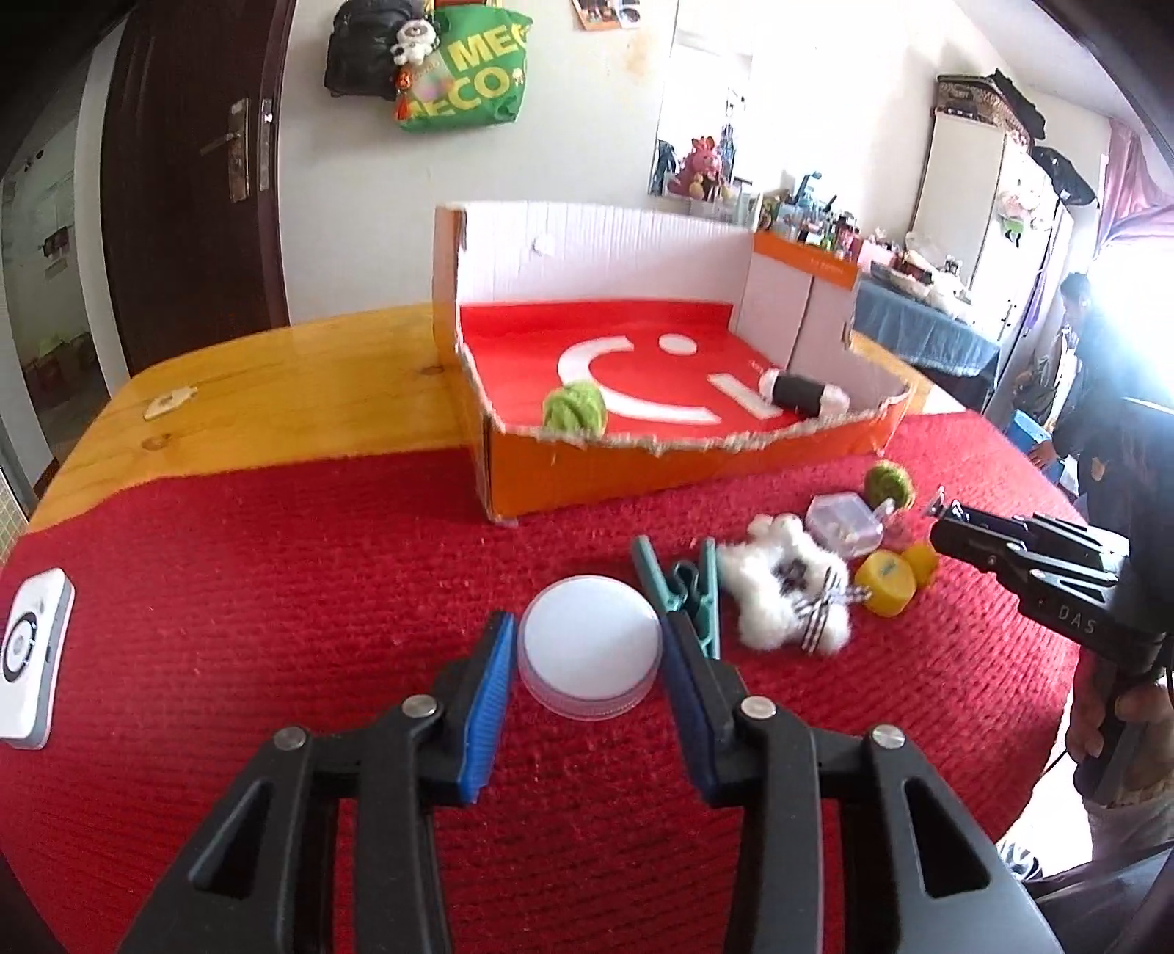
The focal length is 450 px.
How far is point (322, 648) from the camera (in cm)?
13.0
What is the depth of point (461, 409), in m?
0.226
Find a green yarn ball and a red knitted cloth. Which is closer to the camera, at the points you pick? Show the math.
Green yarn ball: pixel (574, 408), depth ≈ 19.5 cm
Red knitted cloth: pixel (294, 588), depth ≈ 14.5 cm
Comparison: 14.5 < 19.5
Answer: red knitted cloth
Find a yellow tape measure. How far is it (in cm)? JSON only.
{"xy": [888, 584], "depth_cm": 16.3}
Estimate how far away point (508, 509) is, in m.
0.181
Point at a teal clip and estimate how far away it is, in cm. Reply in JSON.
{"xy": [687, 588], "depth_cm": 15.8}
